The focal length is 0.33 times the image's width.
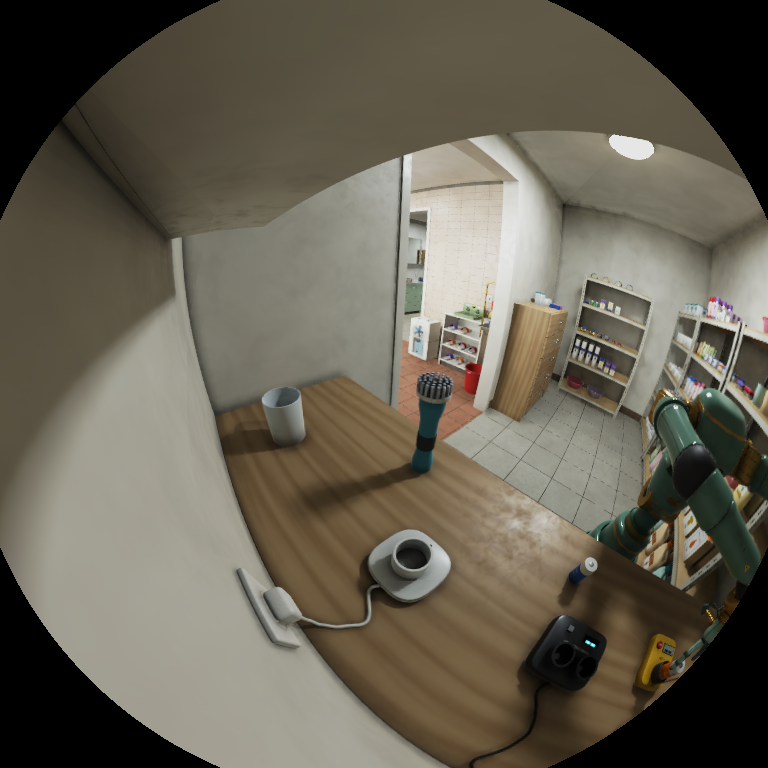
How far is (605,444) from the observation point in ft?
5.79

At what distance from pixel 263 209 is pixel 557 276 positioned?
356.9 centimetres

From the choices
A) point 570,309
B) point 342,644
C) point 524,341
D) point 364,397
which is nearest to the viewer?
point 342,644

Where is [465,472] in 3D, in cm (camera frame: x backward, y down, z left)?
(-57.2, 21.8, -20.1)

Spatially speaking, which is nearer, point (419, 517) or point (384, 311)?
point (419, 517)

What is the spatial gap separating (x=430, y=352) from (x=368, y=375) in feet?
7.59

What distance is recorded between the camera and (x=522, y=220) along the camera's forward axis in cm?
152.4

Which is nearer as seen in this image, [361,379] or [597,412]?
[361,379]

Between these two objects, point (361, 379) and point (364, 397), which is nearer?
point (364, 397)

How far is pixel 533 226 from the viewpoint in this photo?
1.68 m

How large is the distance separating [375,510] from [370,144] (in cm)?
54.9

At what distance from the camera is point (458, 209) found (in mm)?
2576

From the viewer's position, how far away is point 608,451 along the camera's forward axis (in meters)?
1.67

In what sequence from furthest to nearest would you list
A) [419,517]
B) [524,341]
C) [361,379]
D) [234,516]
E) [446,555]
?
[524,341], [361,379], [419,517], [446,555], [234,516]

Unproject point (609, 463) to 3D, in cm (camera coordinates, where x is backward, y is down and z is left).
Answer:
(-153.5, 71.5, -202.8)

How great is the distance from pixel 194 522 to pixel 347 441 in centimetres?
53.6

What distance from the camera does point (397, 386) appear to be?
4.200 feet

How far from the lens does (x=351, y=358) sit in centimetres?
103.6

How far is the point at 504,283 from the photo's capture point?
175.3 centimetres

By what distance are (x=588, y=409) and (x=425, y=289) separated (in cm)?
275.0

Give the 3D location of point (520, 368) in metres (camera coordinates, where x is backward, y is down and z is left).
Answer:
(-1.997, -0.137, -1.207)

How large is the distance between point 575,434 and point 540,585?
229.2 centimetres

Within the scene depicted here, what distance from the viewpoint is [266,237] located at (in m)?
0.62
